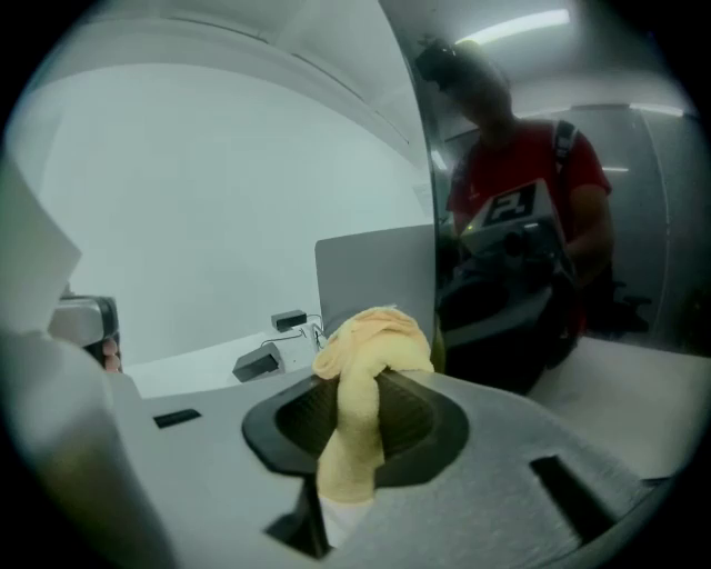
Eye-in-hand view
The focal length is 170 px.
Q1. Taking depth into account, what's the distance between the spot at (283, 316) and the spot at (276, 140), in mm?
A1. 1308 millimeters

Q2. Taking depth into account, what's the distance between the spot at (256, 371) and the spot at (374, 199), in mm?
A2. 1925 millimeters

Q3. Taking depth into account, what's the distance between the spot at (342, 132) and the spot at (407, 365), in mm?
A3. 2078 millimeters

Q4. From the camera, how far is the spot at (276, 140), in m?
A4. 0.952 meters

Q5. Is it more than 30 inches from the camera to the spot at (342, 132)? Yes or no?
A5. yes

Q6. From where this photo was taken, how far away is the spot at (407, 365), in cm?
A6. 8.6 centimeters

